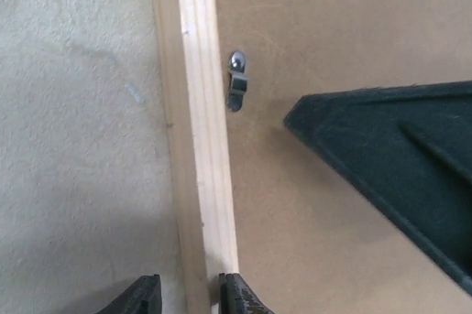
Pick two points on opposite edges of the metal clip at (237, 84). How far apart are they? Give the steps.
Physical span ≈ 2.4 cm
Opposite edges: (236, 111), (239, 52)
Apparent span = sqrt((239 - 236)^2 + (111 - 52)^2) = 59 px
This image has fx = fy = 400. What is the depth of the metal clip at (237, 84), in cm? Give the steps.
Distance from the camera = focal length * physical span / apparent span = 400 * 2.4 / 59 = 16.3 cm
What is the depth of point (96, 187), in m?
0.142
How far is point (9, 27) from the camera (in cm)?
12.1
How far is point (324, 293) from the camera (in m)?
0.208
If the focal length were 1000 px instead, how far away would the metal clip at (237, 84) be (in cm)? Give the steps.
Distance from the camera = focal length * physical span / apparent span = 1000 * 2.4 / 59 = 40.7 cm
